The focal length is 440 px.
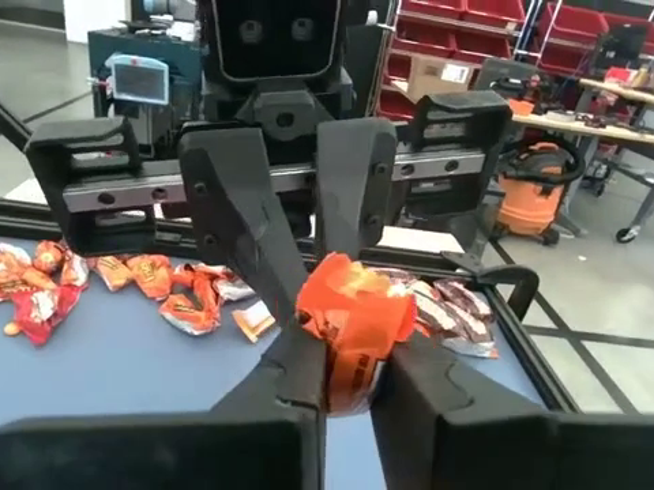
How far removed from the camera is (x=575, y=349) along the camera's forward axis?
2.054 meters

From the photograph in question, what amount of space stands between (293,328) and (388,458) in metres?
0.030

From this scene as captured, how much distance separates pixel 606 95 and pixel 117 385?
3811mm

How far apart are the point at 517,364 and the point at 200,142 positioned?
48.7cm

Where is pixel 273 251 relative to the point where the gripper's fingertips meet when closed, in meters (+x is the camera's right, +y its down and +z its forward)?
(-0.022, -0.017, 0.025)

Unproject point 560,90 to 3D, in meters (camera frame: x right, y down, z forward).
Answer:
(1.857, -1.232, 3.590)

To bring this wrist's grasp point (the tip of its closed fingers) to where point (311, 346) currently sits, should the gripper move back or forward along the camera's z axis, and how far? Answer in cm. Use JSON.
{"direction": "back", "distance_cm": 2.8}

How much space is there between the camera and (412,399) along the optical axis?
69 millimetres

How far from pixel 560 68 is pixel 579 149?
1.568m

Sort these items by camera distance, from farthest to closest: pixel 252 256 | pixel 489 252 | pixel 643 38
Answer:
pixel 643 38 → pixel 489 252 → pixel 252 256

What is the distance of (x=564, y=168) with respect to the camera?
2.943 m

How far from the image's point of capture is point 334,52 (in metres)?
0.170

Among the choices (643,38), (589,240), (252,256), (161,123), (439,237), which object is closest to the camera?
(252,256)

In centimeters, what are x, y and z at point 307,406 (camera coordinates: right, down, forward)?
(-0.3, 2.2, 6.0)

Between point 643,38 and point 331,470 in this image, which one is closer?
point 331,470

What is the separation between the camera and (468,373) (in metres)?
0.072

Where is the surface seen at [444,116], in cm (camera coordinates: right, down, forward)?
(4.6, -5.1, 17.5)

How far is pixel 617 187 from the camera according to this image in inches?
179.69

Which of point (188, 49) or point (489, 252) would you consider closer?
point (188, 49)

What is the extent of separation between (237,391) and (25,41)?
6349mm

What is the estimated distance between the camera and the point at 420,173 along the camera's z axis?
0.621 ft

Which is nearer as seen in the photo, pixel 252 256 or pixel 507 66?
pixel 252 256

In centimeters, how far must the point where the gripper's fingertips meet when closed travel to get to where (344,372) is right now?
2.4

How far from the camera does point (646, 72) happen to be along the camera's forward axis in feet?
11.542

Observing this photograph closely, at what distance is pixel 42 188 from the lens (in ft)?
0.504

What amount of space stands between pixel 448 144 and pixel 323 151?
0.226 ft

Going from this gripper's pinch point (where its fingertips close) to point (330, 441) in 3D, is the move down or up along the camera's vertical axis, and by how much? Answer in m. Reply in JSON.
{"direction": "down", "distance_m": 0.151}
